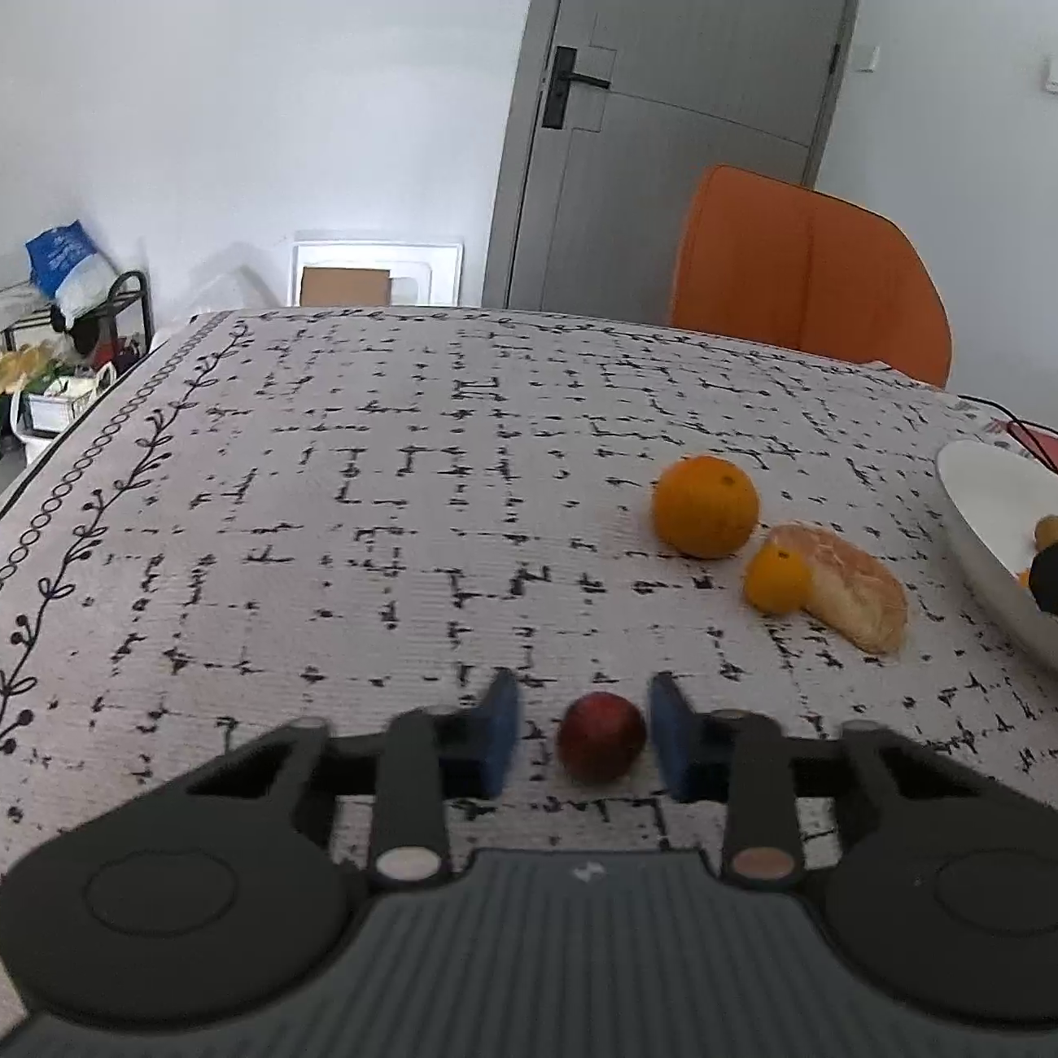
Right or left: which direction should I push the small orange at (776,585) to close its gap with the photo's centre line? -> left
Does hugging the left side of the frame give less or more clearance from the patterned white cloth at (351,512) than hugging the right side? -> less
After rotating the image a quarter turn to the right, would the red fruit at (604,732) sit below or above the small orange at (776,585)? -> above
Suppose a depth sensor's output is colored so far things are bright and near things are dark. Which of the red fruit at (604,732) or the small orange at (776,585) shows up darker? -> the red fruit
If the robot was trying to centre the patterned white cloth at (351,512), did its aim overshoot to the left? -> no
